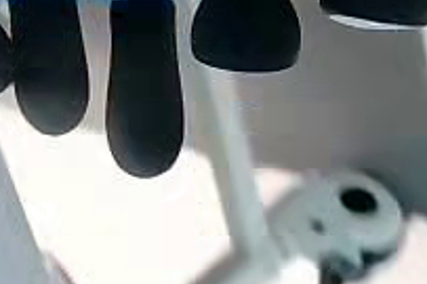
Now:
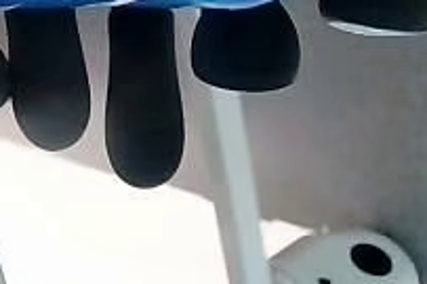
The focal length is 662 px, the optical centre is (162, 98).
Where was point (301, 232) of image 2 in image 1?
[294, 180]
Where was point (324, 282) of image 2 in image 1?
[317, 227]
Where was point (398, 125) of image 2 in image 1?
[374, 72]
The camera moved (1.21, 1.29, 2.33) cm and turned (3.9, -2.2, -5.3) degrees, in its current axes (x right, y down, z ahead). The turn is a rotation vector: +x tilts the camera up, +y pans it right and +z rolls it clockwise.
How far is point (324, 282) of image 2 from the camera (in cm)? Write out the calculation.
Same point in image 1: (317, 227)
Lens distortion: small
With the camera's turn undone = (317, 227) rotated by (-3.9, 2.2, 5.3) degrees = (332, 291)
Shift in y = 291 − 282 = 9 px, too small to triangulate
Estimated depth ≈ 56.6 cm
